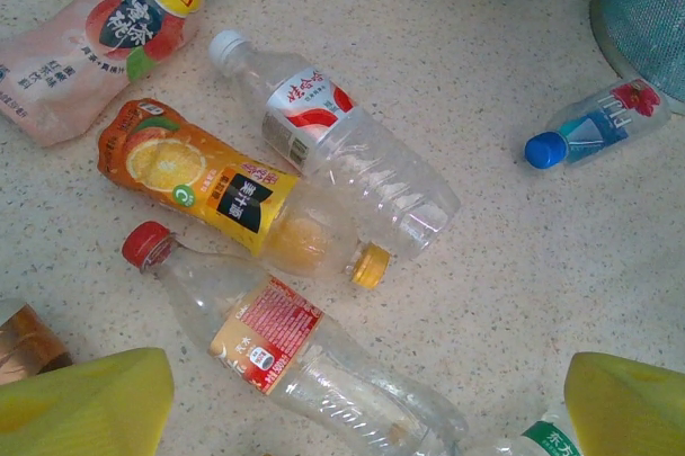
**Is the red-capped bottle at pixel column 283, row 349 beyond where the jaws end up after a 180mm advance along their pointing direction?**
No.

**Is the fingertip distance to the yellow-capped bottle at pixel column 225, row 197 shorter than 100mm?**
No.

**Sideways move to line up with the red-capped bottle at pixel column 283, row 349, please.**
Left 48mm.

